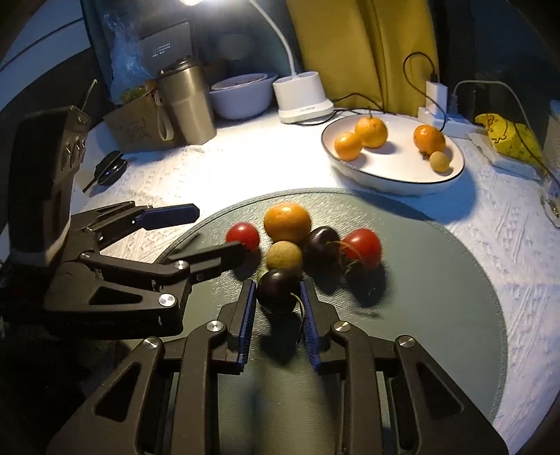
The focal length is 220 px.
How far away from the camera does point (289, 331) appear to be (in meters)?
0.125

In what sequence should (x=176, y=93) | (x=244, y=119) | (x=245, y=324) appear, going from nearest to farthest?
(x=245, y=324)
(x=176, y=93)
(x=244, y=119)

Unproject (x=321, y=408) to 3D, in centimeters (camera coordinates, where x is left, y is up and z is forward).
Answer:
(-2.5, -10.0, 8.8)

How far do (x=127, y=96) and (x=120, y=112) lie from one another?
0.178 ft

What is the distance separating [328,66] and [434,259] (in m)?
0.379

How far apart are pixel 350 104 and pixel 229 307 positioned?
430mm

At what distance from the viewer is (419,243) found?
0.144m

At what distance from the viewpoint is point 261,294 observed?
11.6 cm

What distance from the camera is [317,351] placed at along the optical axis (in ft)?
0.227

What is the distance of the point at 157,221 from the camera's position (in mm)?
166

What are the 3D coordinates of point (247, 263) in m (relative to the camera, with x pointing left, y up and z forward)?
(0.023, -0.026, 0.167)

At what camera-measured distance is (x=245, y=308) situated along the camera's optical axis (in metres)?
0.093

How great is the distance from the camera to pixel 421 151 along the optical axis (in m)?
0.206

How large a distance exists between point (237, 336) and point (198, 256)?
0.057 m

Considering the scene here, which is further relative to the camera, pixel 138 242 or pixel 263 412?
pixel 138 242

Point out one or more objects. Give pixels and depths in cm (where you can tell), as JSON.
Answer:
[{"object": "white plate", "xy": [403, 179]}, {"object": "steel tumbler", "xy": [186, 103], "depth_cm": 29.1}, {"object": "yellow packet", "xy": [508, 135]}, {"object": "tan longan", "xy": [284, 258], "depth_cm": 13.7}, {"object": "white bowl", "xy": [242, 95], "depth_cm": 33.3}, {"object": "round grey-green mat", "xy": [438, 298], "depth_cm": 11.2}]

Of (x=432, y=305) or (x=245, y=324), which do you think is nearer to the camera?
(x=245, y=324)

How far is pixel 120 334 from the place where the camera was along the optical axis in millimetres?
71
